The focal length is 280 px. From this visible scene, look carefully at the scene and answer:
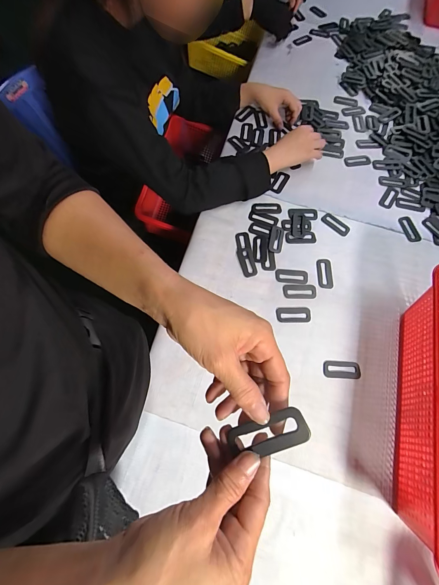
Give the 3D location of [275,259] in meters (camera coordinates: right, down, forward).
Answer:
(0.107, -0.064, 0.542)

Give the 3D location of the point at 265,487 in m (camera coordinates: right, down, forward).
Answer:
(0.032, 0.136, 0.197)

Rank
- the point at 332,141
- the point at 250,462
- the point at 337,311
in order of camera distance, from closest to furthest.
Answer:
the point at 250,462 < the point at 337,311 < the point at 332,141

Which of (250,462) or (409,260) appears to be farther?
(409,260)

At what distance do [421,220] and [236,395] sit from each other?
0.620 metres

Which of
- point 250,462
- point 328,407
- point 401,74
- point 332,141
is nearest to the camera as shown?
point 250,462

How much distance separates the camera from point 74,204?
9.70 inches

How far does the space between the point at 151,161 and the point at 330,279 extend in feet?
1.266

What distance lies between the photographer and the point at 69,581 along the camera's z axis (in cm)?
16.5

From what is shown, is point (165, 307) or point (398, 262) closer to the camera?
point (165, 307)

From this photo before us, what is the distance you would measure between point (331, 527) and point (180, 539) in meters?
0.336

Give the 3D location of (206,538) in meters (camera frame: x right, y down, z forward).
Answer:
(-0.008, 0.144, 0.165)

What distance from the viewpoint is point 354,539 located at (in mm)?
382

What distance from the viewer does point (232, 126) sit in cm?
71.5

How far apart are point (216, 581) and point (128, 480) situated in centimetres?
29.0

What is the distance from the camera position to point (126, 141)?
1.555 ft

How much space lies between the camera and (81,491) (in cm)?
27.1

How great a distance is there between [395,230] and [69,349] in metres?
0.630

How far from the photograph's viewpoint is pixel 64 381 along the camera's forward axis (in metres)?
0.244

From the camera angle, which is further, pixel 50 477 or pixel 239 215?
pixel 239 215

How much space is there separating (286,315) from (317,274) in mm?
106

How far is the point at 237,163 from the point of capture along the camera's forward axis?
1.889ft

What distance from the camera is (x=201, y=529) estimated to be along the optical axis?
0.166m
